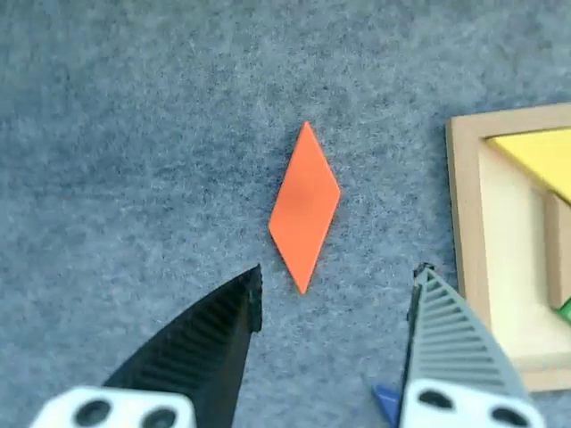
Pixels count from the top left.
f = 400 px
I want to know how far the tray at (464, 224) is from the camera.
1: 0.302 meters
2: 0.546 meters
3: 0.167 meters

3: 0.167 meters

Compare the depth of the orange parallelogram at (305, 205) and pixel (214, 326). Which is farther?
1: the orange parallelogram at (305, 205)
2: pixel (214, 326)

1: the orange parallelogram at (305, 205)

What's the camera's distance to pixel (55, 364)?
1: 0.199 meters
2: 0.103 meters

1: 0.199 meters

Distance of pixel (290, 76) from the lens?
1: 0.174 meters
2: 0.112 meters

1: 0.174 meters

